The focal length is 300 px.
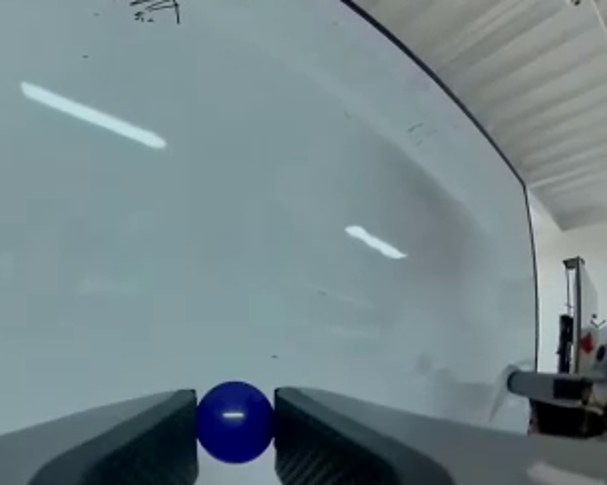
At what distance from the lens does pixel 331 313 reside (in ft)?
0.94

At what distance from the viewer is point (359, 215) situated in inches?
13.12

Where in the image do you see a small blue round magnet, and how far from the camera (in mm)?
(235,424), 95 mm

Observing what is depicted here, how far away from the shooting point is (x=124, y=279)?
176mm

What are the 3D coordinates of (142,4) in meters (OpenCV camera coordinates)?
(-0.138, -0.229, 0.208)

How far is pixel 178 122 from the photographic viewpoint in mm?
217

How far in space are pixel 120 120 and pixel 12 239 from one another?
118 mm

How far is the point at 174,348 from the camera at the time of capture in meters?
0.19

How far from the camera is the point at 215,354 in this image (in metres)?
0.21

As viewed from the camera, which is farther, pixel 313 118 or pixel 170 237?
pixel 313 118

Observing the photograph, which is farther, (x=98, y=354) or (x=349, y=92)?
(x=349, y=92)

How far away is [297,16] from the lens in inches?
13.23

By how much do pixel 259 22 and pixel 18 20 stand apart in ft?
0.81

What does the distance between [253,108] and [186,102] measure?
0.07m

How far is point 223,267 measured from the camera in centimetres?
22.5

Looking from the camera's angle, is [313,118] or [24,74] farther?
[313,118]

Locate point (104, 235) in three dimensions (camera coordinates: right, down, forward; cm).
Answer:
(-13.2, -0.4, 17.1)
